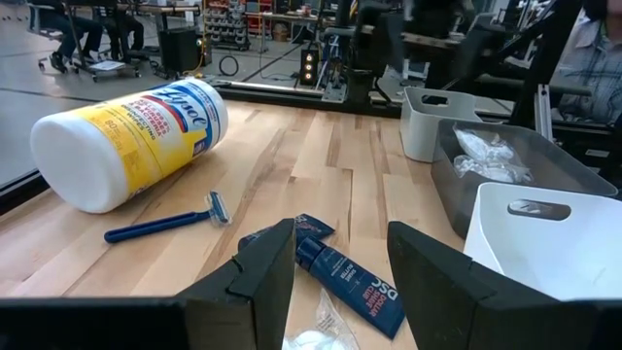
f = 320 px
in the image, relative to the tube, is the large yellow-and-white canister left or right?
left
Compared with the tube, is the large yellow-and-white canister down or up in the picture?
up
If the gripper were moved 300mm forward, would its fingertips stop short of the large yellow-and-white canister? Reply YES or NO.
NO
